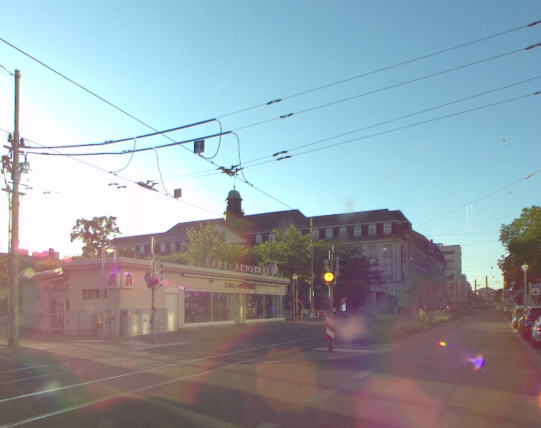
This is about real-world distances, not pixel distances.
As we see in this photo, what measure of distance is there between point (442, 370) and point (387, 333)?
9158 millimetres

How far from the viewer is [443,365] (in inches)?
445

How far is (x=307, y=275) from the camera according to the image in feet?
164

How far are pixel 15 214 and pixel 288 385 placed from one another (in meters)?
14.8

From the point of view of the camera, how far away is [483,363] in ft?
38.5

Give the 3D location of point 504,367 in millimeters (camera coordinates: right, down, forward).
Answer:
(5525, 3620, 11098)

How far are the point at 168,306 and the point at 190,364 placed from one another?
16.6m

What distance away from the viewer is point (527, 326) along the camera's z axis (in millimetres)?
22052

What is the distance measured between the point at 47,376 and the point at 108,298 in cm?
1545

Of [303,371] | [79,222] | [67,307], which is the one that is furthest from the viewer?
[79,222]

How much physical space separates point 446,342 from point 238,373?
12654 mm

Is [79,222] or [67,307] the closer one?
[67,307]

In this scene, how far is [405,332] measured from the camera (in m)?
21.8

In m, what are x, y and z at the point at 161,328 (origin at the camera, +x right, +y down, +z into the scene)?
(-6.19, 6.32, 25.43)

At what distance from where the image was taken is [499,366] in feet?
37.6

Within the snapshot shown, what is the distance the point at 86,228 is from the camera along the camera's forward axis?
4115cm

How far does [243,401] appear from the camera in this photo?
6.67 meters

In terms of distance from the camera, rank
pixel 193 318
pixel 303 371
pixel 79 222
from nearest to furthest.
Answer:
pixel 303 371 → pixel 193 318 → pixel 79 222

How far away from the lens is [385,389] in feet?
26.3

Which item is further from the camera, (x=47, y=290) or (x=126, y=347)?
(x=47, y=290)

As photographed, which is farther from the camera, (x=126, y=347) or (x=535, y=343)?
(x=535, y=343)

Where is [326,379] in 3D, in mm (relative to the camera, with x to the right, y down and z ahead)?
(1077, 3207, 8886)

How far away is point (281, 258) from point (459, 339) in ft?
109
